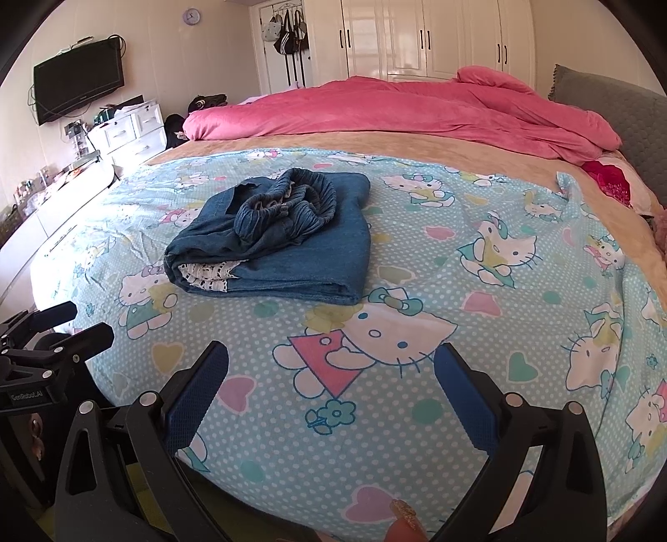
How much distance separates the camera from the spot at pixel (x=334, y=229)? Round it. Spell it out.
Twenty-five centimetres.

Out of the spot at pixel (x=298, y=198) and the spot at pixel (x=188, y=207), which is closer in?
The spot at pixel (x=298, y=198).

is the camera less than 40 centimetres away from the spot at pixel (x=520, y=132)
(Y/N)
N.

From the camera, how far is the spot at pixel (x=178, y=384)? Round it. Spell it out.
Seven centimetres.

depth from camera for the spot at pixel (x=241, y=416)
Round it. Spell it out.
Fourteen centimetres.

